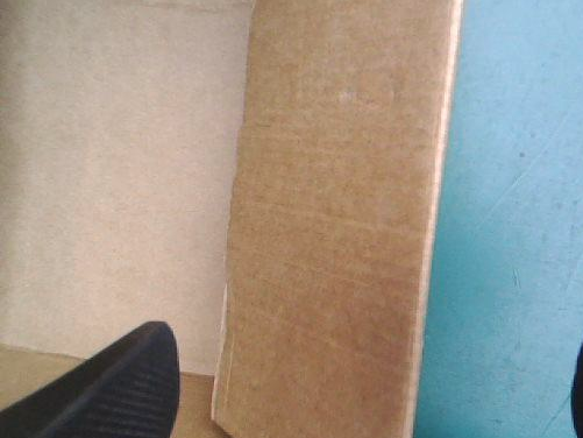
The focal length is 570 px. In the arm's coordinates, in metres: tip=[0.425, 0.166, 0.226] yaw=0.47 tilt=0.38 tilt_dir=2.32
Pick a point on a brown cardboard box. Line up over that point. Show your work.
Brown cardboard box: pixel (114, 235)
Where the gripper would land: (388, 335)
Gap right in the image: about -0.138 m
Gap up in the image: about 0.020 m
Image right, in the arm's axes = (cos(yaw), sin(yaw)) = (cos(0.47), sin(0.47)) = (0.892, 0.453)
Image up, in the arm's axes = (-sin(yaw), cos(yaw)) = (-0.453, 0.892)
Move = gap right * image right + gap up * image up = -0.138 * (0.892, 0.453) + 0.020 * (-0.453, 0.892) = (-0.132, -0.045) m
New position = tip + move = (0.425, 0.166) + (-0.132, -0.045) = (0.293, 0.121) m
Distance to move = sqrt((-0.132)^2 + (-0.045)^2) = 0.139 m
Lined up to begin with (within 0.02 m)? 0.139 >= 0.02, so no
